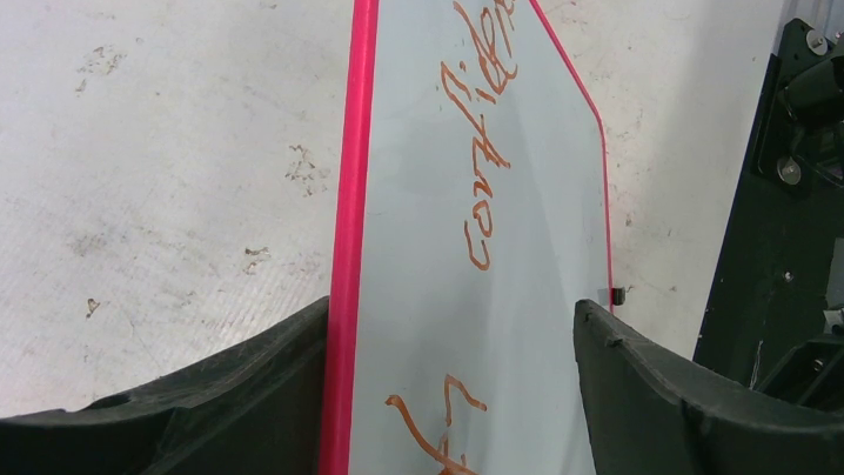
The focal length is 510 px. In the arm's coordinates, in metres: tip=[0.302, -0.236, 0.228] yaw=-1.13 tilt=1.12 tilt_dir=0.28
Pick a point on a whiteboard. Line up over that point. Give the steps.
Whiteboard: at (470, 245)
Spot straight below the gripper: (448, 312)
Error right in the picture ≈ 0.012 m
Error up in the picture ≈ 0.025 m
Picture right, in the arm's axes = (cos(yaw), sin(yaw)) = (cos(-1.13), sin(-1.13)) = (0.427, -0.904)
Picture up, in the arm's axes = (-sin(yaw), cos(yaw)) = (0.904, 0.427)
Move = error right × picture right + error up × picture up = 0.012 × (0.427, -0.904) + 0.025 × (0.904, 0.427) = (0.028, 0.000) m
Target = tip + move = (0.302, -0.236) + (0.028, 0.000) = (0.330, -0.236) m
Length of the move = √(0.028² + 0.000²) = 0.028 m
Lined up before moving (within 0.02 m)? 0.028 ≥ 0.02, so no
